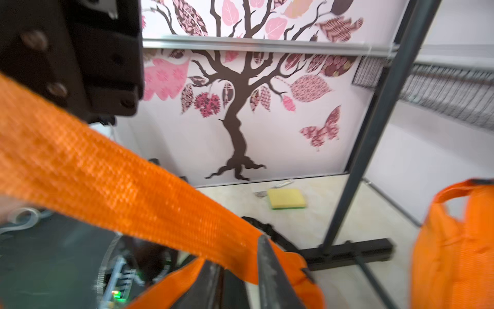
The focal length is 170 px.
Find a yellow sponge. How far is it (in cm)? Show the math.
Position in the image: (285, 198)
Edge pixels: (269, 199), (304, 199)
Apparent size = 304 - 269 = 35 px
Physical size: about 12.0 cm
Distance from the camera = focal length * physical size / apparent size = 170 * 12.0 / 35 = 58.3 cm
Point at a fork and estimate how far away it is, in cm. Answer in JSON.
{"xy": [261, 193], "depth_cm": 61.8}
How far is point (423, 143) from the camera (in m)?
0.550
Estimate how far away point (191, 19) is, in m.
0.456
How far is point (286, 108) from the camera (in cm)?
62.2
